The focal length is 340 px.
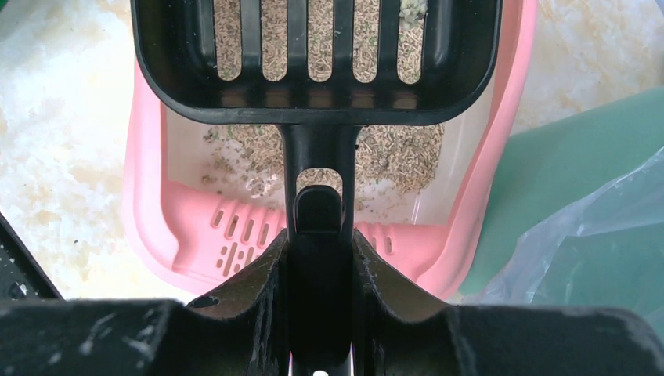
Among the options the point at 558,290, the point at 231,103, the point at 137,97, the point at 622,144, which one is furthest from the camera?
the point at 137,97

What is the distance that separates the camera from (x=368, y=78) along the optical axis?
0.114 meters

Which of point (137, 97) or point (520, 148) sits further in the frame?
point (520, 148)

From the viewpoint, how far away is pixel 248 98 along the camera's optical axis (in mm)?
104

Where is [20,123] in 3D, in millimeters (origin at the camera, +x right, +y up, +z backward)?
(-295, 63, -317)

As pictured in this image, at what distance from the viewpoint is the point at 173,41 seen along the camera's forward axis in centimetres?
10.5

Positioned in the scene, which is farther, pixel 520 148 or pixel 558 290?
pixel 520 148

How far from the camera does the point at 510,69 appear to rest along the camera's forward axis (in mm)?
214

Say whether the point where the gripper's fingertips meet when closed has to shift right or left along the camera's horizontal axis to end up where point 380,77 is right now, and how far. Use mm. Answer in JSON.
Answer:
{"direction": "right", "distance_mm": 20}

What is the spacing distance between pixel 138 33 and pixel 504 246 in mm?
247

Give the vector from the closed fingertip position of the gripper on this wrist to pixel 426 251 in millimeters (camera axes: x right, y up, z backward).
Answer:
(77, -27, -112)

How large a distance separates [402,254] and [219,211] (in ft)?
0.469

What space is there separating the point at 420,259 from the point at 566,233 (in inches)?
4.77

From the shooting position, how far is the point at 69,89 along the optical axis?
0.321 m

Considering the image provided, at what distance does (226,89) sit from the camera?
0.112 m

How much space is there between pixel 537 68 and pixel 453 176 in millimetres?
171

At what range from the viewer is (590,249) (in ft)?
0.471

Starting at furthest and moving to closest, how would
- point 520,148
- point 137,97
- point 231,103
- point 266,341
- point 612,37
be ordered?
1. point 612,37
2. point 520,148
3. point 137,97
4. point 231,103
5. point 266,341

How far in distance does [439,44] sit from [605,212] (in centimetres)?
10.1

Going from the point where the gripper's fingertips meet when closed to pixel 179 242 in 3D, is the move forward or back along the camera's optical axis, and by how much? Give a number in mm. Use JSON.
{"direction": "forward", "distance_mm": 86}

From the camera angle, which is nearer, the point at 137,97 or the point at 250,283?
the point at 250,283

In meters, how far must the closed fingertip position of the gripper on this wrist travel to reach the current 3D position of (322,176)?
0.047

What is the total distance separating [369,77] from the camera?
114 millimetres

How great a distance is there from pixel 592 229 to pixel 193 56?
0.172 meters

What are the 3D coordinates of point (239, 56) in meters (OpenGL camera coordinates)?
(-0.031, 0.045, -0.113)

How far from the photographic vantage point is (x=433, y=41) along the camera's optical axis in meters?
0.114

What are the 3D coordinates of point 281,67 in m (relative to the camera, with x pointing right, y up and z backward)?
(-0.017, 0.041, -0.114)
